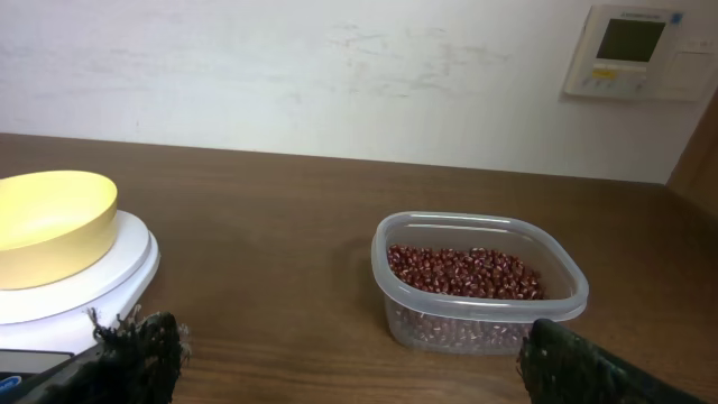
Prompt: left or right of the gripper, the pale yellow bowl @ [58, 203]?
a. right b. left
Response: b

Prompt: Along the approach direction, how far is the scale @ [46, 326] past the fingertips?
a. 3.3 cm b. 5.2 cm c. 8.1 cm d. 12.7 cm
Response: d

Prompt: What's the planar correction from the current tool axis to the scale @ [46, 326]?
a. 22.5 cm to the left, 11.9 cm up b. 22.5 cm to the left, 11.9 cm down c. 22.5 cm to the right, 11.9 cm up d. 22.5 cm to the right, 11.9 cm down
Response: b

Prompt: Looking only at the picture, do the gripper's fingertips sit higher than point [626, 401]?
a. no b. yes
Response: b

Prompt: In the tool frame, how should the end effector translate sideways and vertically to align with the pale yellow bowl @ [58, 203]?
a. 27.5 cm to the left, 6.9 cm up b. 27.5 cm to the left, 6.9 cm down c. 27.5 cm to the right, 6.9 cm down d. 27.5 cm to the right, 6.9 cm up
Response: b

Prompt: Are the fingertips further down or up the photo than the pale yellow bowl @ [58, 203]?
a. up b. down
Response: b

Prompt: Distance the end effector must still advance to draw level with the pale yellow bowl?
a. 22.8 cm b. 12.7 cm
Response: a

